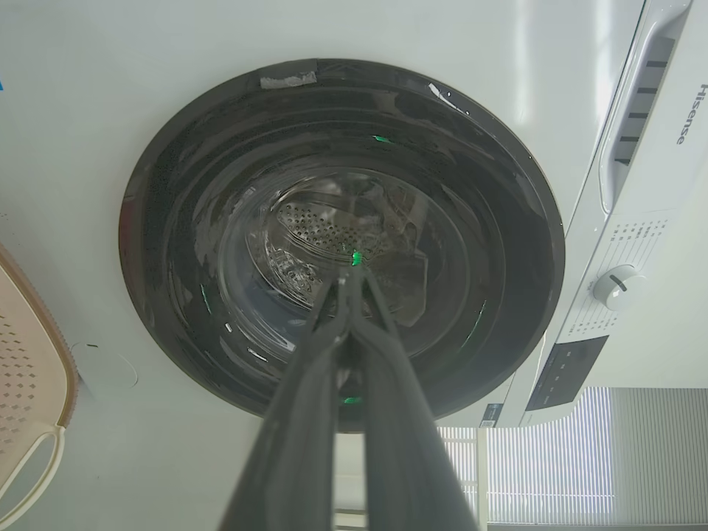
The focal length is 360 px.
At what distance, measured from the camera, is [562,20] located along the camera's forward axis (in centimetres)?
28.6

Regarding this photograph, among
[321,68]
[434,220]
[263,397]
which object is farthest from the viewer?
[263,397]

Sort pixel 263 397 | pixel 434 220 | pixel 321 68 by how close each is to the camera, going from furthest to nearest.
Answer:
pixel 263 397 > pixel 434 220 > pixel 321 68

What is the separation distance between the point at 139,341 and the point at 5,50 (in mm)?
387

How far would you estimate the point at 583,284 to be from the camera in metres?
0.455

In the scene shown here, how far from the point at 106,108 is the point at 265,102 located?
0.184 metres

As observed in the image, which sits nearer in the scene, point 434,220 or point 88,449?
point 434,220

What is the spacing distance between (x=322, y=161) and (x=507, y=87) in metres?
0.182

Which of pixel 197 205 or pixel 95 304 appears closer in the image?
pixel 197 205

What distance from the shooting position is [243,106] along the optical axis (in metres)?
0.313

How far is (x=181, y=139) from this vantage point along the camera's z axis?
0.334 metres

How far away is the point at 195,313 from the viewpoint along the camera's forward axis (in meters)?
0.461

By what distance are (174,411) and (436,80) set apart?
648 millimetres

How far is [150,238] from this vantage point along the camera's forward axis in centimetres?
39.8

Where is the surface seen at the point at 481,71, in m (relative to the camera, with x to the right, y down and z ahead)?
(0.112, -0.171, 0.307)

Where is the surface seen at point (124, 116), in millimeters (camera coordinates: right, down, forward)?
(-236, -153, 361)

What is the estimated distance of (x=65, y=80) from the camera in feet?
1.144

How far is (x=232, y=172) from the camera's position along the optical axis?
359 millimetres

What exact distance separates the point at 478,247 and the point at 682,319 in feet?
1.386

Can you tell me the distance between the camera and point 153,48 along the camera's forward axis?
0.324 metres

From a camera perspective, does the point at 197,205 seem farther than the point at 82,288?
No

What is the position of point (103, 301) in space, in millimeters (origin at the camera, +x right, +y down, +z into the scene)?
(-352, 50, 504)

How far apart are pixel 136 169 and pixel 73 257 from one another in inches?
7.90
